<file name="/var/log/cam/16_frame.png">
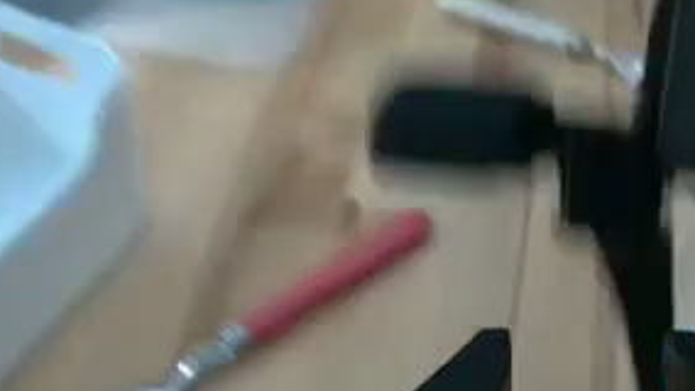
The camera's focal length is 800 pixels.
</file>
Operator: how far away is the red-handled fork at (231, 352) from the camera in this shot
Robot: Approx. 0.326 m
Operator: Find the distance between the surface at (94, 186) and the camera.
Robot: Approx. 0.334 m
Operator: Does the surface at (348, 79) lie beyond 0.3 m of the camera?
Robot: Yes
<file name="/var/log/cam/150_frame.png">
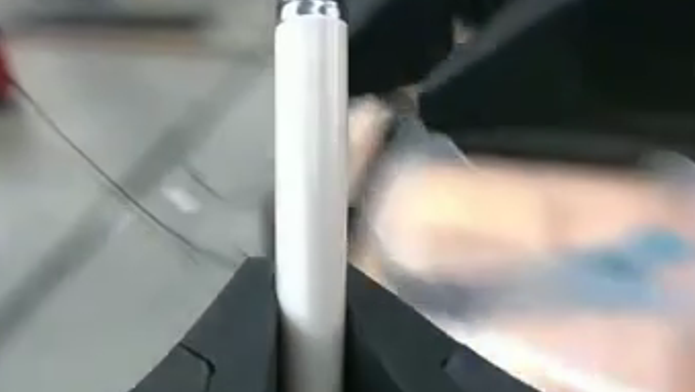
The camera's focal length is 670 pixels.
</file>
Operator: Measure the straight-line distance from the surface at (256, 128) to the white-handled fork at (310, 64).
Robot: Approx. 2.432 m
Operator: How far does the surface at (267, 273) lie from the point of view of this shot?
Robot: Approx. 0.099 m
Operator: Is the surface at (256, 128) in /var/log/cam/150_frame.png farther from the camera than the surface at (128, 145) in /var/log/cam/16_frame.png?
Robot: Yes
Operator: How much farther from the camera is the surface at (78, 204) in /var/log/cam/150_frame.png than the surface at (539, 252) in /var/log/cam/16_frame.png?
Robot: 1.745 m
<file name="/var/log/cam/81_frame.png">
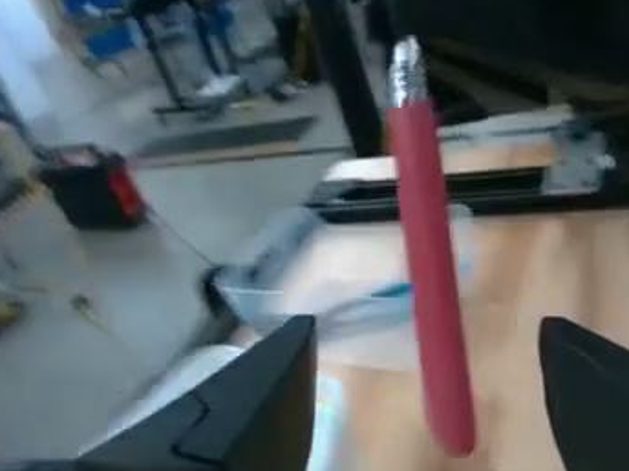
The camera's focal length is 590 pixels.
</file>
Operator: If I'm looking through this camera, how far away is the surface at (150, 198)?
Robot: Approx. 3.442 m
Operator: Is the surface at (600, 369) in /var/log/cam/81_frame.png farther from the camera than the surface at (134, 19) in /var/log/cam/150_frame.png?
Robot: No
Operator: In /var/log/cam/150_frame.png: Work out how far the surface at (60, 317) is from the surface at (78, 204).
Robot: Approx. 0.538 m
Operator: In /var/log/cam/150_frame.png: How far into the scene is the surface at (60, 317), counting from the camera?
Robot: Approx. 1.662 m
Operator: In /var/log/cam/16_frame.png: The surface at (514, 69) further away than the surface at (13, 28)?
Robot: Yes
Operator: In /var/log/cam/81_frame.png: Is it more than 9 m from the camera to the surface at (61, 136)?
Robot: No
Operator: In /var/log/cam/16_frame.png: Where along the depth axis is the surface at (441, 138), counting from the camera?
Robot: Approx. 0.187 m
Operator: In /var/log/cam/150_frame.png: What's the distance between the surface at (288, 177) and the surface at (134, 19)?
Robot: Approx. 3.838 m
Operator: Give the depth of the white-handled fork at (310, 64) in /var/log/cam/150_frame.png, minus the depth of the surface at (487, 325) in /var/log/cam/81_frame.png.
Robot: -0.400 m
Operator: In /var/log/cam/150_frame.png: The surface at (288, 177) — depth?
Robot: Approx. 0.087 m
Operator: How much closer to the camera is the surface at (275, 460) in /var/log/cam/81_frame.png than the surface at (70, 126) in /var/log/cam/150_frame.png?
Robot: 2.481 m
